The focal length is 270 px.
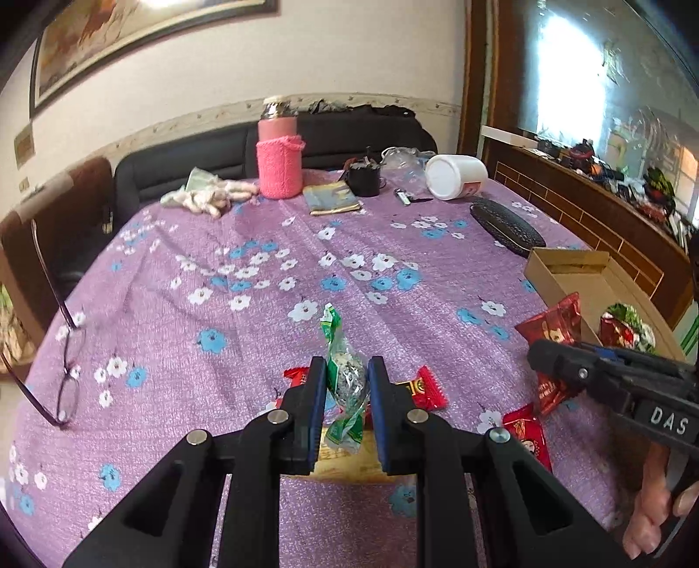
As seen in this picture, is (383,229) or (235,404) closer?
(235,404)

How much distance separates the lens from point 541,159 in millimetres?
799

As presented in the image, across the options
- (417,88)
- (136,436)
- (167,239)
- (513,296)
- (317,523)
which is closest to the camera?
(317,523)

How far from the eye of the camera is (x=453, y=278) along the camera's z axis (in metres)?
0.273

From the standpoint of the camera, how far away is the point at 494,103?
98.4 cm

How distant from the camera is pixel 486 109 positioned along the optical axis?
1098 millimetres

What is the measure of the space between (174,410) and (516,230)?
0.431 meters

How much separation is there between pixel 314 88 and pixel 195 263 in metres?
1.453

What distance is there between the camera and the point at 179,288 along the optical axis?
254 mm

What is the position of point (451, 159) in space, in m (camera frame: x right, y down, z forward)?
(0.181, -0.235, 0.403)

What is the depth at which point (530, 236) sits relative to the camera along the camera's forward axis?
0.299 meters

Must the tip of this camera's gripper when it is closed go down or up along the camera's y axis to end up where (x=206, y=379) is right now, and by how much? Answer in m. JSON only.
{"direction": "down", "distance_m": 0.030}

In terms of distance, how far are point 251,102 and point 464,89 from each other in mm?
1247

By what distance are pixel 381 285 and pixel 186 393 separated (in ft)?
0.661

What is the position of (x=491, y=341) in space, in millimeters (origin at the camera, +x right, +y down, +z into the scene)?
(116, 38, 193)

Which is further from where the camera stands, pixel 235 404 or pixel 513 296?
pixel 513 296

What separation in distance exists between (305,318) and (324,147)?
1271 millimetres

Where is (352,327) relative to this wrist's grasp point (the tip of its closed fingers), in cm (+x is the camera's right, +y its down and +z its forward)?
(0.4, -0.7, 9.3)

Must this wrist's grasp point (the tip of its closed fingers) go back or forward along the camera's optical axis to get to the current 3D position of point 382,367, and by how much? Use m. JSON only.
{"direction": "back", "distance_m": 0.023}

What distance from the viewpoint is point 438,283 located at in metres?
0.263

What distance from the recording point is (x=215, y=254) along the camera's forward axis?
315 millimetres

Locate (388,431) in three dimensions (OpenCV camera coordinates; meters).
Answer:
(0.012, 0.042, 0.074)

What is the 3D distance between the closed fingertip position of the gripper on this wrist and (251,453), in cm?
7.5

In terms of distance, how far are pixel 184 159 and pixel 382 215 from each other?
1256mm

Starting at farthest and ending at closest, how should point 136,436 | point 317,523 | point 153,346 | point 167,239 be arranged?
1. point 167,239
2. point 153,346
3. point 136,436
4. point 317,523

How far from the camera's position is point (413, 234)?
34.8 cm
